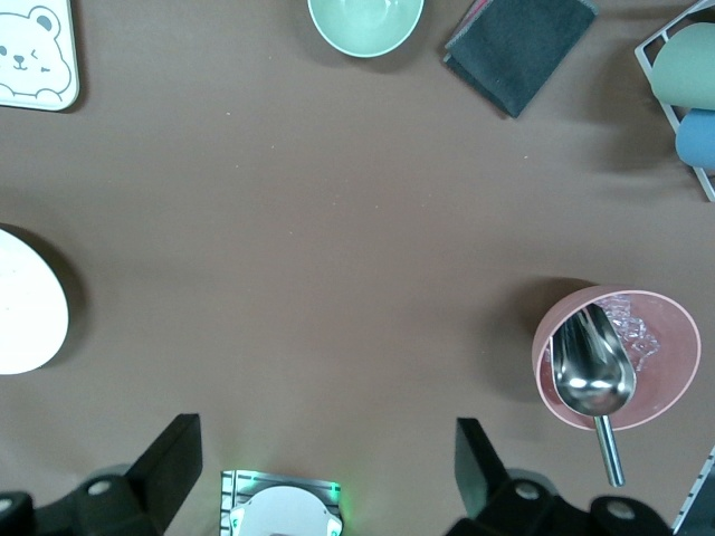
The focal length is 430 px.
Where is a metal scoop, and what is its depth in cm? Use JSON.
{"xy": [594, 374], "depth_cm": 54.6}
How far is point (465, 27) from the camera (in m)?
0.47
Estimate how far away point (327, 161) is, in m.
0.54
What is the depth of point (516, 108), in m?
0.51
